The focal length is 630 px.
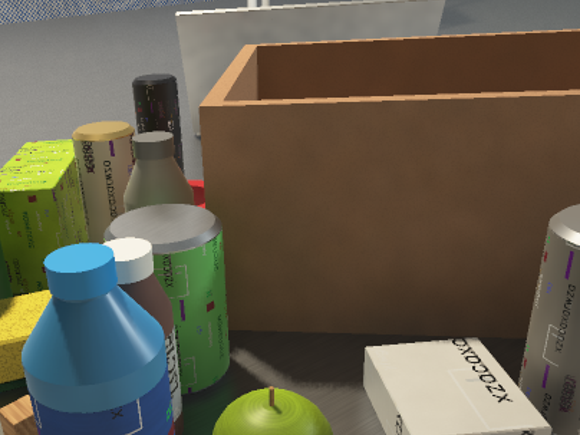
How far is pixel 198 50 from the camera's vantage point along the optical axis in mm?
887

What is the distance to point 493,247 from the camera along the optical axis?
0.443 metres

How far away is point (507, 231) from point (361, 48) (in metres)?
0.308

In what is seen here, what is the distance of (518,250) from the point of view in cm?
44.3

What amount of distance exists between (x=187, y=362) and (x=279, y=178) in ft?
0.448

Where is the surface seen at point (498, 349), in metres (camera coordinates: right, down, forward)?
(0.143, 0.092, 0.455)

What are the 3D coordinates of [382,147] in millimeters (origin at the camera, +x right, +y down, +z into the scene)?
(58, -44, 420)

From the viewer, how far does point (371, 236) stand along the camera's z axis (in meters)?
0.443

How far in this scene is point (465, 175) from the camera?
425 mm

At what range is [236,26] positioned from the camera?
2.825 ft

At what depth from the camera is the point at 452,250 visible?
445 mm

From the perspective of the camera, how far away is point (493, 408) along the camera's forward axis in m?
0.348

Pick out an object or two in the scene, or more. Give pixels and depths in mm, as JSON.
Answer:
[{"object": "box", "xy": [38, 210], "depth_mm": 502}, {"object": "bottle", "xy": [102, 405], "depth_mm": 255}]

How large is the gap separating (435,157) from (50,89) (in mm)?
1252
